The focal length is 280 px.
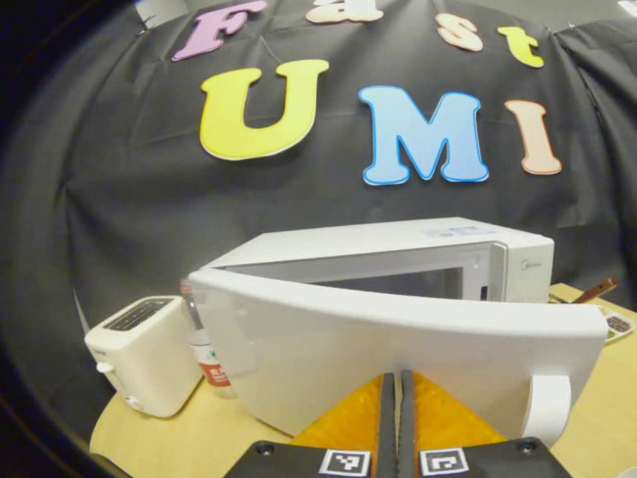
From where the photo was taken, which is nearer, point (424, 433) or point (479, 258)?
point (424, 433)

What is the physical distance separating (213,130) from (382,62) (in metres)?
0.51

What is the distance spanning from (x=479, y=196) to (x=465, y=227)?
0.35m

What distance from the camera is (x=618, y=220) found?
57.9cm

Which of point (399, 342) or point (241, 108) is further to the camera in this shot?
point (241, 108)

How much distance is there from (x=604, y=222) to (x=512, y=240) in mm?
872

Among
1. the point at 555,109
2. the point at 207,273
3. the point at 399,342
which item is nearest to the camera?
the point at 399,342

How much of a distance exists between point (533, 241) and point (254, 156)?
61.2cm

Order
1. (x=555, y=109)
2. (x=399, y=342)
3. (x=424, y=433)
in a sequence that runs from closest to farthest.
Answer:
(x=424, y=433) < (x=399, y=342) < (x=555, y=109)

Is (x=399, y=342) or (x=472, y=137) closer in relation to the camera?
(x=399, y=342)

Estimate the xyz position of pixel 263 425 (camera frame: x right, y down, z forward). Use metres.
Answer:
(-0.112, 0.315, 0.328)

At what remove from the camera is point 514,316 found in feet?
0.34

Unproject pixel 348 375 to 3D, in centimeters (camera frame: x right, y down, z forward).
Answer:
(1.5, 10.2, 16.0)

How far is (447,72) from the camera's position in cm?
63.5

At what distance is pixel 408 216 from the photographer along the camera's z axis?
659 millimetres

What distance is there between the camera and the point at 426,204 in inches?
25.86

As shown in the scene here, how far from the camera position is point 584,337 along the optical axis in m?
0.07

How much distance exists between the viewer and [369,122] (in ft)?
2.11

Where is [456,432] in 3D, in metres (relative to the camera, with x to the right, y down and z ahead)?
(0.045, 0.084, 0.069)

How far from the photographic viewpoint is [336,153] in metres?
0.65

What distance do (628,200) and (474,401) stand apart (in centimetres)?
116.2

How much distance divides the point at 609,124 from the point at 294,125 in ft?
4.01

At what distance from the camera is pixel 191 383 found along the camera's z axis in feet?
1.38
